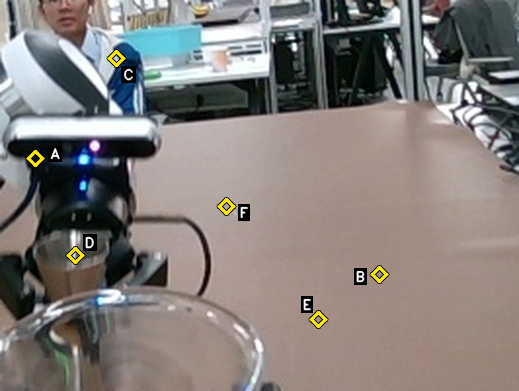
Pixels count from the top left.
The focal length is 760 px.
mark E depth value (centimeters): 71.2
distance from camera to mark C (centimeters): 244.0
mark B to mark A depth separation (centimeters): 29.7
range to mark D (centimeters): 47.8
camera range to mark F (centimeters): 107.2
